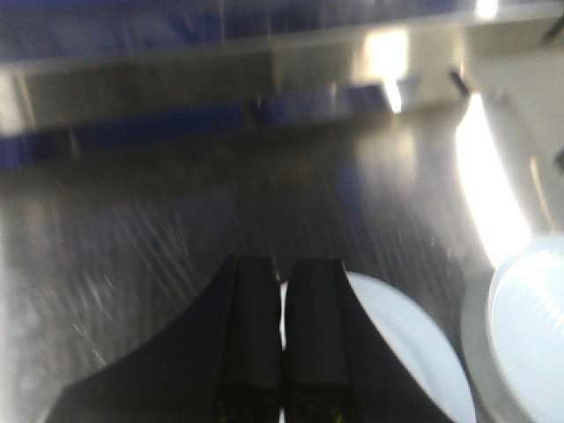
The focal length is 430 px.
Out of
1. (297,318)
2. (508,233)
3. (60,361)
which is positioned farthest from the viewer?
(508,233)

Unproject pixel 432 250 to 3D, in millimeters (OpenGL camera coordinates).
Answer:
(139, -53, -391)

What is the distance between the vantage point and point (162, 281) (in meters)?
0.339

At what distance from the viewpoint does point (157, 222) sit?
36.2 cm

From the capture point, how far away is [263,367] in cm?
7.9

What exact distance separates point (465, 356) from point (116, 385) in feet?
1.139

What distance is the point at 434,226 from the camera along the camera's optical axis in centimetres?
40.6

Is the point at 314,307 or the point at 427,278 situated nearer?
the point at 314,307

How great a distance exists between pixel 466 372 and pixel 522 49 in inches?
13.79

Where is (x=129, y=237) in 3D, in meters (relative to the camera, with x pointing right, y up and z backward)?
(-0.115, -0.037, -0.351)

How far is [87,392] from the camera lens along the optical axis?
6.1 cm

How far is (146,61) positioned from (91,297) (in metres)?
0.184

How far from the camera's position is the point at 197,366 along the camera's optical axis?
7.0 cm

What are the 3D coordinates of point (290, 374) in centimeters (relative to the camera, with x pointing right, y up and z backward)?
(0.3, -3.2, -7.7)

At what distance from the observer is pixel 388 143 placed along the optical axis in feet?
1.471

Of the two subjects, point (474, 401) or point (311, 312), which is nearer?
point (311, 312)

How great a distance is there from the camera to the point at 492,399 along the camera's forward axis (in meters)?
0.333

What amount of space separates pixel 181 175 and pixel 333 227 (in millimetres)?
141

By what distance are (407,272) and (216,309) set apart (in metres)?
0.319

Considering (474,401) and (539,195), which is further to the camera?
(539,195)

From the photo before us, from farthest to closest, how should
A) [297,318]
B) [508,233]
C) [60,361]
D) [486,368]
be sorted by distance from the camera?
[508,233] > [486,368] > [60,361] > [297,318]

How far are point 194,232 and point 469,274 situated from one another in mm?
238

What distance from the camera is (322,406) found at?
73 mm
